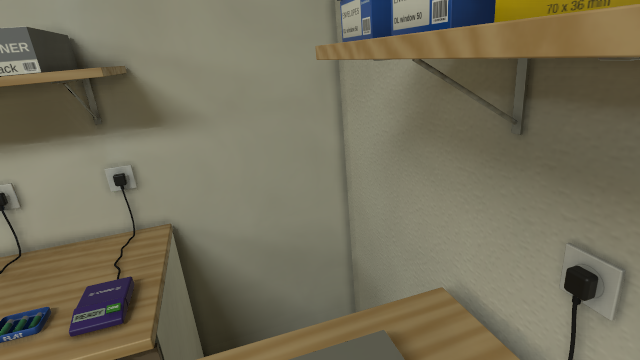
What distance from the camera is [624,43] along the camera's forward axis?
0.537 ft

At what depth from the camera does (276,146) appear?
54.59 inches

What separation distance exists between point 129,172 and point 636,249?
4.328ft

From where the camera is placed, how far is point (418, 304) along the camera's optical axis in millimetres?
815

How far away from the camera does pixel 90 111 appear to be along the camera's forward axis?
111.6 cm

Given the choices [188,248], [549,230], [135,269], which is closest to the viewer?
[549,230]

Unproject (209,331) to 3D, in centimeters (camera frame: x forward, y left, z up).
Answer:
(153.7, 46.6, -63.9)

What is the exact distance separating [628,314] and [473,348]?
26.7cm

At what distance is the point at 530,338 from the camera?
679 millimetres

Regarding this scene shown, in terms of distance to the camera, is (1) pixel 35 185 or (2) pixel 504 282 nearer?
(2) pixel 504 282

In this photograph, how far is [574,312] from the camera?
548 mm

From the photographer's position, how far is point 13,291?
1.009 m

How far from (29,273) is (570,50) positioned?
54.87 inches

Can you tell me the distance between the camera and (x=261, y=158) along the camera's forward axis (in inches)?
54.44

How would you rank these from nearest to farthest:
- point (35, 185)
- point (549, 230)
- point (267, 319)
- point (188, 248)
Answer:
point (549, 230) < point (35, 185) < point (188, 248) < point (267, 319)

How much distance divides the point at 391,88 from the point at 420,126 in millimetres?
169

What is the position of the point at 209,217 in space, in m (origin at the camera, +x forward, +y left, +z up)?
(1.390, 0.421, -0.143)

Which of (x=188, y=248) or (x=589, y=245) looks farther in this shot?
(x=188, y=248)

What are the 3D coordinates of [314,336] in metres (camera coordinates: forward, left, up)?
(0.751, 0.011, -0.323)

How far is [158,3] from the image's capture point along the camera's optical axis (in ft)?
3.729

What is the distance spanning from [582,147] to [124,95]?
4.032 ft

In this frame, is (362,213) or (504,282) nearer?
(504,282)

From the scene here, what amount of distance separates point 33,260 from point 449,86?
1.337 metres
